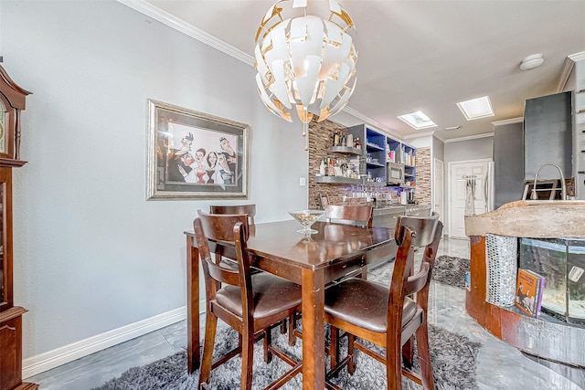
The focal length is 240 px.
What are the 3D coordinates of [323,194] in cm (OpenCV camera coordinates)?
(47, -1, 371)

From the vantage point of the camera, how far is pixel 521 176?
452cm

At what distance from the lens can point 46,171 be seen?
153 centimetres

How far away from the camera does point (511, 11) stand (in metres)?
2.01

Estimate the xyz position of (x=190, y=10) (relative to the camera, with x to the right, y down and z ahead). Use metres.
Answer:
(-0.84, -1.52, 2.00)

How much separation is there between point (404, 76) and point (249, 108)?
2.05 m

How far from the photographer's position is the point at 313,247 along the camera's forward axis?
118 centimetres

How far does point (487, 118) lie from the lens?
4805 millimetres

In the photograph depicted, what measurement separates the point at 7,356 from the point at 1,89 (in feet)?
4.40

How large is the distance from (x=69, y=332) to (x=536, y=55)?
4885 mm

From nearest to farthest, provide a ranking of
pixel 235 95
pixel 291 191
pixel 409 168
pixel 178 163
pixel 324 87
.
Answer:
pixel 324 87, pixel 178 163, pixel 235 95, pixel 291 191, pixel 409 168

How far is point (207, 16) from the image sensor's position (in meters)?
2.08

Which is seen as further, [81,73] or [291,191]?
[291,191]

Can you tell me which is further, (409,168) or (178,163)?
(409,168)

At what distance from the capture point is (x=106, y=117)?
1.77 meters

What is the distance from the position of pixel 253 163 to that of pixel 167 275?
1364 millimetres

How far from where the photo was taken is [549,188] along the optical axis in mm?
3289

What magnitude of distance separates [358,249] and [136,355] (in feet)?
5.58

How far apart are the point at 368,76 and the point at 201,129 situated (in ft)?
7.31

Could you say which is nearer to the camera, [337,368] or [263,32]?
[337,368]

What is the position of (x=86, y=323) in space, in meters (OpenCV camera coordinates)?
(-1.42, 0.88, 1.67)

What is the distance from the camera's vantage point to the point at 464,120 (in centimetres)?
491

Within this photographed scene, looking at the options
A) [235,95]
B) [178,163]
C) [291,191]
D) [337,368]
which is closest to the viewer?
[337,368]
